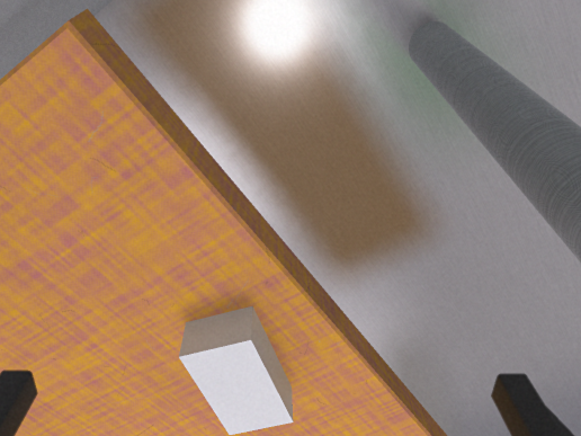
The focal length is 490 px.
What's the 3D distance the point at (448, 153) to the point at (398, 187)? Round it. Tell me briefly. -> About 0.14m apart.
How far away from the viewer does the block seen at (238, 371) sit? Round it. Tell me briefly. -> That's 0.29m.
the depth at the point at (411, 374)? Round it. Tell me briefly. -> It's about 1.55m away.
Under 0.4m from the camera, the point at (292, 12)? Write 1 for yes and 0 for no. -> 0
The point at (269, 258) or the point at (398, 187): which one is farther away from the camera? Tell me briefly. -> It's the point at (398, 187).
Camera distance of the point at (448, 153)? Round it. Tell me briefly. -> That's 1.13m.
Compare the point at (158, 69) with the point at (41, 98): which one is closer to the camera? Tell me briefly. -> The point at (41, 98) is nearer the lens.
How far do you reckon the point at (269, 258) is from the block seen at (238, 371)? Round it. Tell me briefly. -> Looks like 0.07m.
